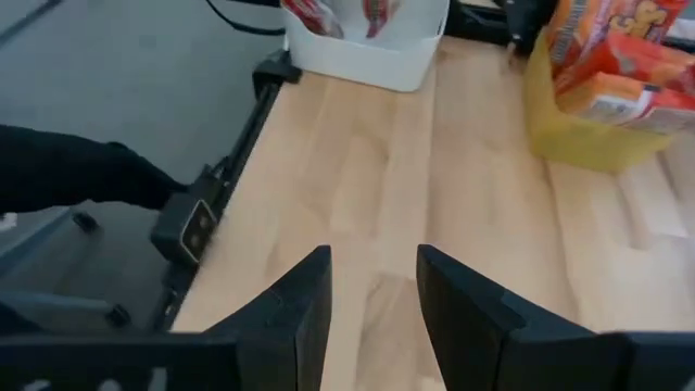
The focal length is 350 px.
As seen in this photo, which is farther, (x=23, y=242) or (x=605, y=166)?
(x=23, y=242)

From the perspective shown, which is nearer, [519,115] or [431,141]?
[431,141]

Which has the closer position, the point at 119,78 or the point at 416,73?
the point at 416,73

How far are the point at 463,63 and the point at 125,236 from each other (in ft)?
3.913

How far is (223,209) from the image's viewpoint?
1.122ft

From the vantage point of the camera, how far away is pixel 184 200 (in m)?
0.283

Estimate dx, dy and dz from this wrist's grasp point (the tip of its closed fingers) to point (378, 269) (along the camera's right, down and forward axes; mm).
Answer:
(19, 46, 207)

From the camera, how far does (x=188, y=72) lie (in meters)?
1.714

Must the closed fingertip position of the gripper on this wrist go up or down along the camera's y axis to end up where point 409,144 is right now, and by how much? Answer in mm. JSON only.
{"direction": "up", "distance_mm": 79}

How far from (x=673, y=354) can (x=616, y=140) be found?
416 millimetres

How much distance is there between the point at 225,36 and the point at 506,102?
184.1 centimetres

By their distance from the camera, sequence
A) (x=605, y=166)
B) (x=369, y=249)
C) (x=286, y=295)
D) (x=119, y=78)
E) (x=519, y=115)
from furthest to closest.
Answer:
(x=119, y=78) → (x=519, y=115) → (x=605, y=166) → (x=369, y=249) → (x=286, y=295)

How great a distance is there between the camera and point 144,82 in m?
1.649

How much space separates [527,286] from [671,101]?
0.204 metres

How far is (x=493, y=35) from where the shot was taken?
53.5 cm

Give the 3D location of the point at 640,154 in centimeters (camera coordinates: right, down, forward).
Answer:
(31.1, -4.5, 36.8)

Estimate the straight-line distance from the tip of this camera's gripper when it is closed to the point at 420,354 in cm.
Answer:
20.5

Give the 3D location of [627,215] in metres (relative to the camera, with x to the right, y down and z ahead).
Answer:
(0.299, 0.019, 0.370)

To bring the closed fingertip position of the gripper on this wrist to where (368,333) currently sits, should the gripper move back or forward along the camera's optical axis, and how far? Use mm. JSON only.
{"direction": "forward", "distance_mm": 175}

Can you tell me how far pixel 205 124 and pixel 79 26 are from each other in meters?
1.058

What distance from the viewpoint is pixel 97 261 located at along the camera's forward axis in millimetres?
1135

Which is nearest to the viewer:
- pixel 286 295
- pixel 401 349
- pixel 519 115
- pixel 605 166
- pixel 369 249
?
pixel 286 295

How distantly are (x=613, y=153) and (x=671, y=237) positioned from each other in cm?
10.1

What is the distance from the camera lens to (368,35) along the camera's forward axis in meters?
0.453

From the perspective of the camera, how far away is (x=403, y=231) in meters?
0.341

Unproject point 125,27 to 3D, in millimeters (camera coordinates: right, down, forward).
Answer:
(-1188, -918, 1887)

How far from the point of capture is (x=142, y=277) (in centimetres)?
111.5
